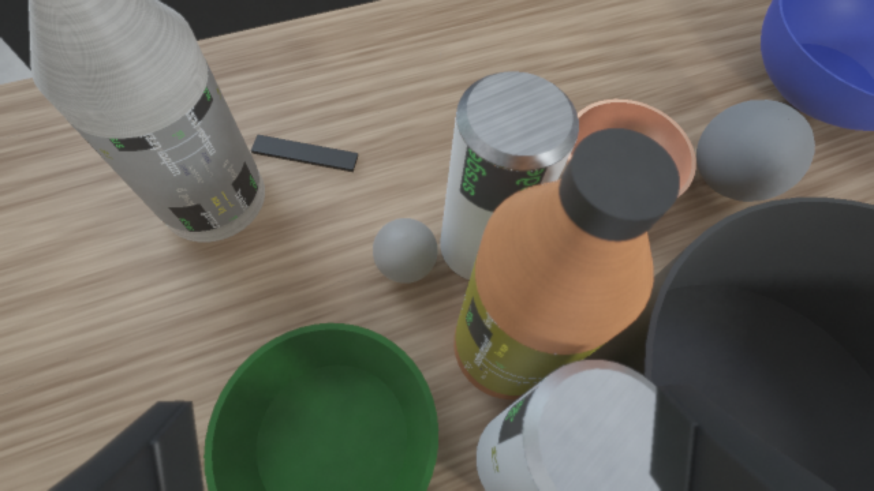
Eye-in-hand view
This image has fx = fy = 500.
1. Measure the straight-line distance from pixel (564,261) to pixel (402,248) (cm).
14.4
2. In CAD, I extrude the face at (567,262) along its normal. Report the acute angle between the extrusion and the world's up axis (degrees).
62
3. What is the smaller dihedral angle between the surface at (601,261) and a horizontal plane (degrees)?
62
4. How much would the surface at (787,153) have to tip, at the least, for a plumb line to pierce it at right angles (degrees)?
38
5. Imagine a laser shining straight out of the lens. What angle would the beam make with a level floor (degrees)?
64
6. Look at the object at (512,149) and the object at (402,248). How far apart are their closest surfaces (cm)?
0.4
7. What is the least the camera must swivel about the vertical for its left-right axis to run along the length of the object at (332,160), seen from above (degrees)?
11
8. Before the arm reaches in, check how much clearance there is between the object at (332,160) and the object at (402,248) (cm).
6.1
